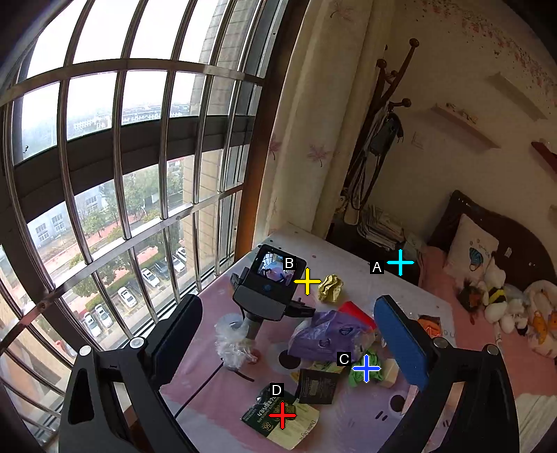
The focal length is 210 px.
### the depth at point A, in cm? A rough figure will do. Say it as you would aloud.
one hundred eleven centimetres

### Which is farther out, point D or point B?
point B

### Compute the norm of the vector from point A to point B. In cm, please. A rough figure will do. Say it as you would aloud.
eighty-four centimetres

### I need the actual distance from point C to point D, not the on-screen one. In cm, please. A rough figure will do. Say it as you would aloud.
eighteen centimetres

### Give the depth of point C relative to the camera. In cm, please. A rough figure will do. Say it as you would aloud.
thirty-two centimetres

